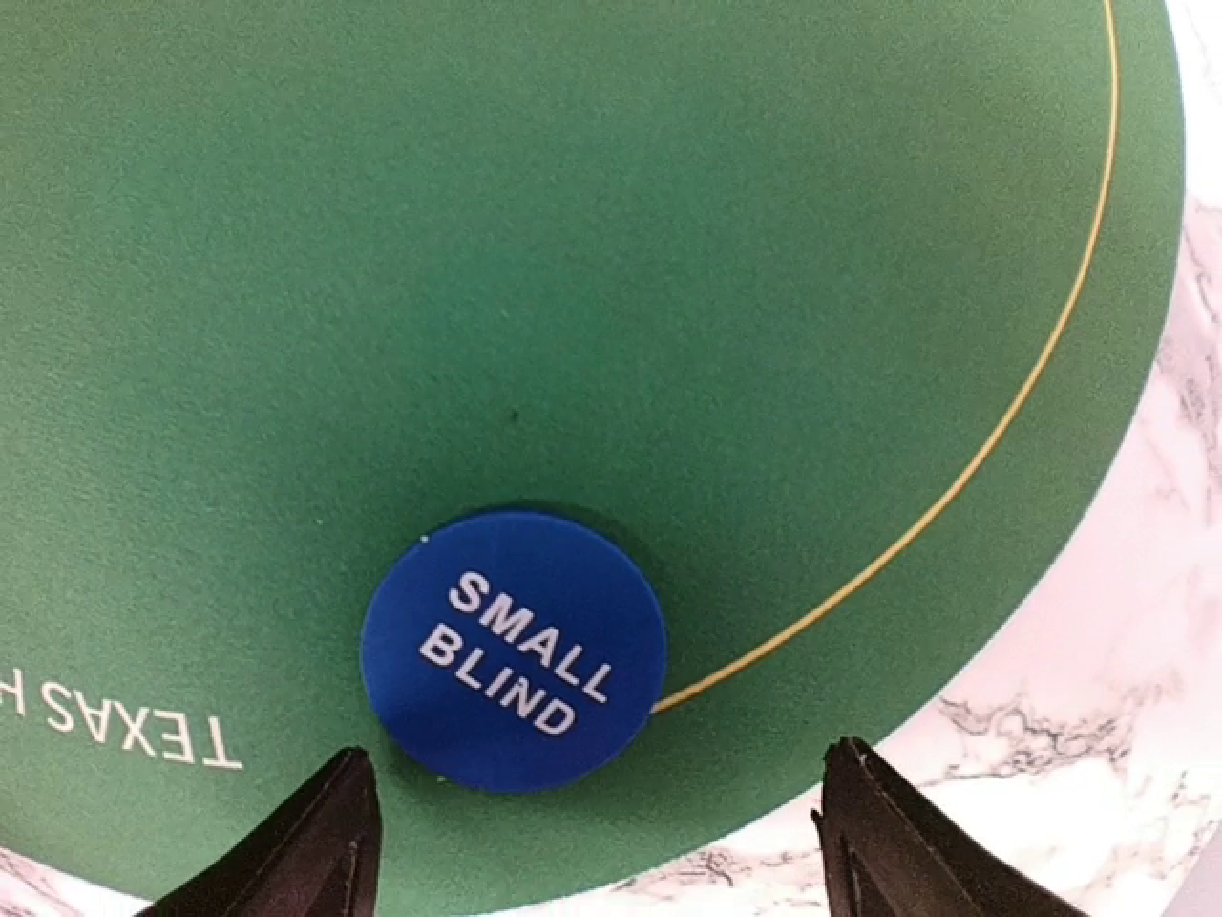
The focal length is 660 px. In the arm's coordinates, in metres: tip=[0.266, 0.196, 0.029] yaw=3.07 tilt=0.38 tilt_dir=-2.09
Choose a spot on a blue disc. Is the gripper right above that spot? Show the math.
Blue disc: pixel (516, 635)
Going straight down, the gripper lands at: (593, 758)
Error right in the image ≈ -0.012 m
Error up in the image ≈ 0.024 m
Image right, in the arm's axes = (cos(yaw), sin(yaw)) = (cos(3.07), sin(3.07)) = (-0.997, 0.072)
Image up, in the arm's axes = (-sin(yaw), cos(yaw)) = (-0.072, -0.997)
Move = error right × image right + error up × image up = -0.012 × (-0.997, 0.072) + 0.024 × (-0.072, -0.997) = (0.010, -0.025) m
Target = tip + move = (0.266, 0.196) + (0.010, -0.025) = (0.276, 0.171) m
Distance to move = √(0.010² + (-0.025)²) = 0.027 m
Lined up (within 0.02 m)? 0.027 ≥ 0.02, so no
